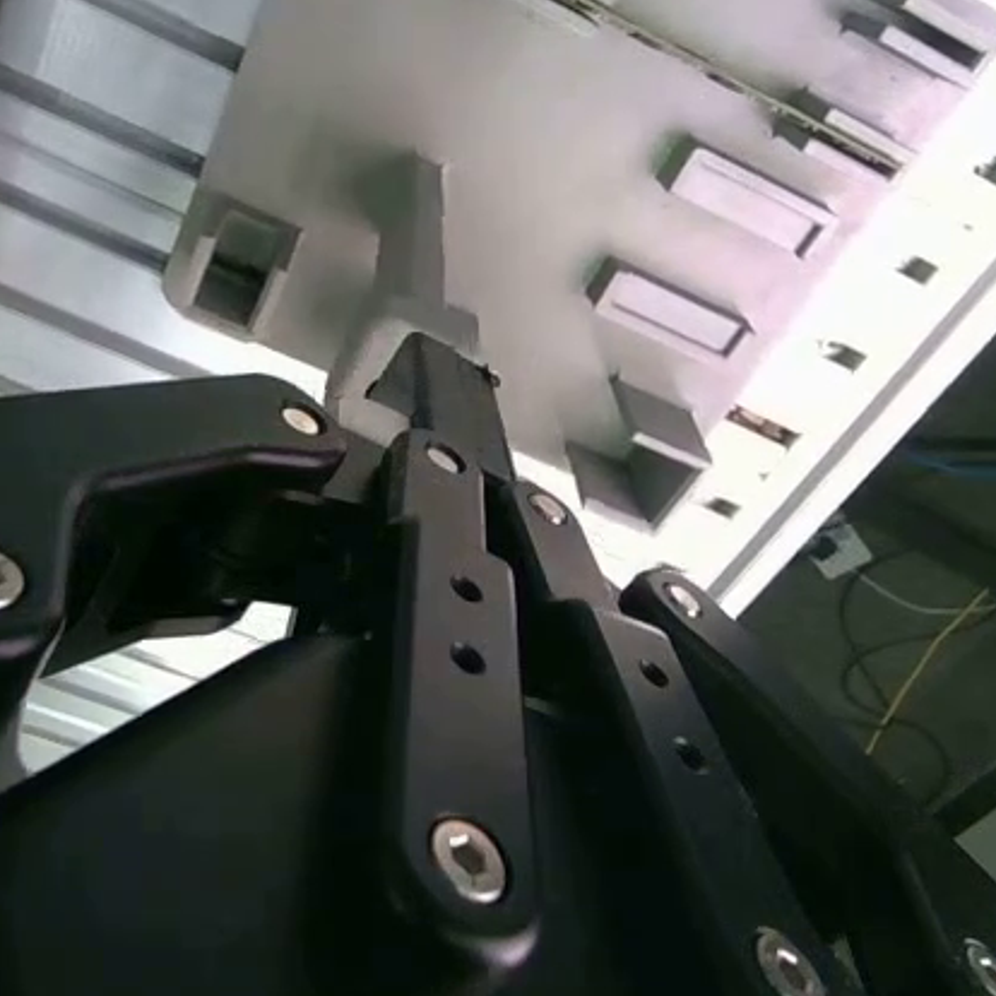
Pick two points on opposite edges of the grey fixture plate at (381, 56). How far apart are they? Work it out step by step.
Physical span ≈ 21.5 cm
Edges: (266, 6), (847, 245)
Span in pixels = √((847 − 266)² + (245 − 6)²) = 628 px
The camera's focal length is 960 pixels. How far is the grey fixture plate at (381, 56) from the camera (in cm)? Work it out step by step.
Depth = focal length × physical span / span in pixels = 960 × 21.5 / 628 = 32.9 cm
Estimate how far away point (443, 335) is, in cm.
21.1
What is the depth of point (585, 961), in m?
0.069
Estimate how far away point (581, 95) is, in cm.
31.1
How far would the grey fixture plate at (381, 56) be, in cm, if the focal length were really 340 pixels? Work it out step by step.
Depth = focal length × physical span / span in pixels = 340 × 21.5 / 628 = 11.6 cm
